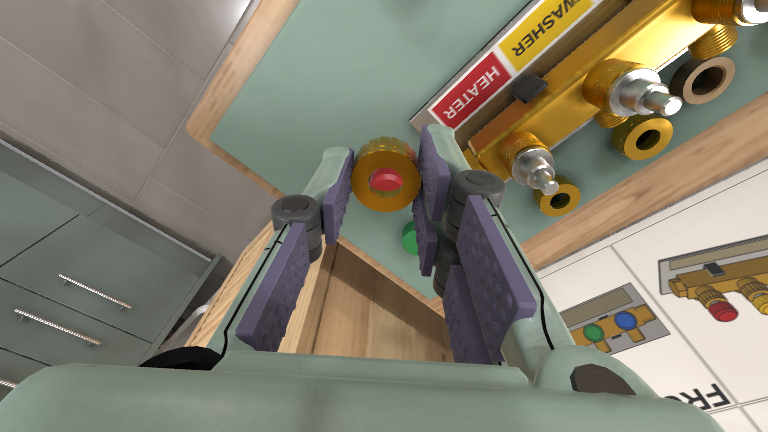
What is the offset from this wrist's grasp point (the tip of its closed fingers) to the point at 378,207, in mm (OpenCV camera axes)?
(-3, 8, 11)

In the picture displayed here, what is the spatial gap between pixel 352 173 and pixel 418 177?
0.028 m

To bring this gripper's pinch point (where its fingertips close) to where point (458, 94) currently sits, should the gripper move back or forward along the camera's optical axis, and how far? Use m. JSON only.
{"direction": "forward", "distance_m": 0.080}

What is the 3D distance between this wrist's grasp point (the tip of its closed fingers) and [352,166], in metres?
0.018

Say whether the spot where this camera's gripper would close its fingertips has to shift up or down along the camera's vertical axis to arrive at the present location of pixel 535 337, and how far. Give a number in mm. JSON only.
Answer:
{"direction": "down", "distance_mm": 33}

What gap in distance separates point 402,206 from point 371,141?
0.105 ft

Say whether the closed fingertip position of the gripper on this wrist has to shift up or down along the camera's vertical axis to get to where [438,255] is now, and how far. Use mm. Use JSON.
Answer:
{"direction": "down", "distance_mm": 26}

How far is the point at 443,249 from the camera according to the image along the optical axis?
0.103 m

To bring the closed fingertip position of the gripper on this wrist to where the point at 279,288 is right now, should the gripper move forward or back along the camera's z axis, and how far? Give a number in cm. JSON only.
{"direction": "back", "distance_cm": 5.7}

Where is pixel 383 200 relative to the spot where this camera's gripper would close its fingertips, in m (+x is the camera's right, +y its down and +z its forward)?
(0.000, 0.005, 0.009)

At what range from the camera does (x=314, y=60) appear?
0.205m

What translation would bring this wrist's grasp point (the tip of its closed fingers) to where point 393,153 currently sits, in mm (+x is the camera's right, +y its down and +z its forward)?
(4, -13, -4)

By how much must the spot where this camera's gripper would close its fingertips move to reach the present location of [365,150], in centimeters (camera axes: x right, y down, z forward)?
(-0.8, -1.6, 0.3)

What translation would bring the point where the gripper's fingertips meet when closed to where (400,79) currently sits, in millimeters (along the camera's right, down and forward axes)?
(11, -81, 81)

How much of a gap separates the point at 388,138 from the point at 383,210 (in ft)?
0.106

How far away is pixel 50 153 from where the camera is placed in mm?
1092

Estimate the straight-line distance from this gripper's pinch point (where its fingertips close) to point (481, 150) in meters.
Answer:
0.095

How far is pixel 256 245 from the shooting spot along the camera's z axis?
103.7cm

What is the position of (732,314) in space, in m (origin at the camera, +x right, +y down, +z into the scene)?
(0.257, 0.073, 0.227)

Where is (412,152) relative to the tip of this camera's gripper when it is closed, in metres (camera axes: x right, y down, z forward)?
(0.012, -0.016, 0.006)
